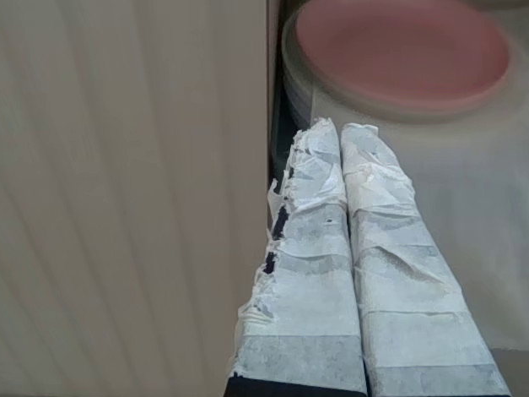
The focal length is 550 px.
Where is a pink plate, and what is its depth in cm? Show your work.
Pixel: (402, 47)
Opposite edges: (296, 24), (506, 70)
Size in pixels = sqrt((506 - 296)^2 + (70 - 24)^2) = 215 px
Real size: about 18.7 cm
Depth = focal length * real size / size in pixels = 550 * 18.7 / 215 = 47.8 cm
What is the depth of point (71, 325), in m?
0.540
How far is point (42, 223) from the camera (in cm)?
43.6
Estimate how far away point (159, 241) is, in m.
0.449
